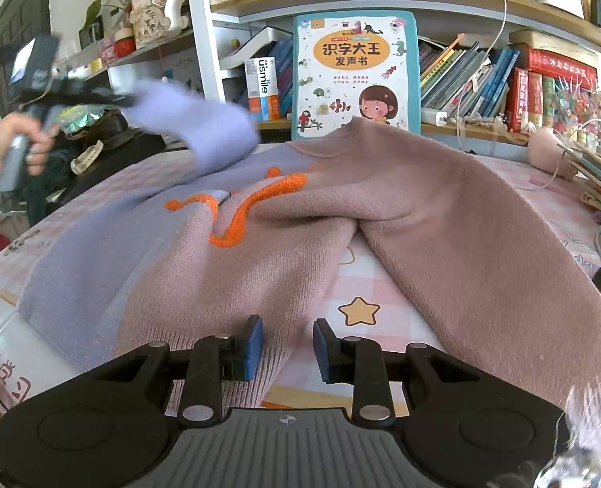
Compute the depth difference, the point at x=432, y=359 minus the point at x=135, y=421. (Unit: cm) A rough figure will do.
3

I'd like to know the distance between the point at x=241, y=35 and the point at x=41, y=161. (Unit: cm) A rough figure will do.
63

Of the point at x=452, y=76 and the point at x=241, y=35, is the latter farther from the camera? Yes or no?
Yes.

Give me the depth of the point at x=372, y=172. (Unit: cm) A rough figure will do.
28

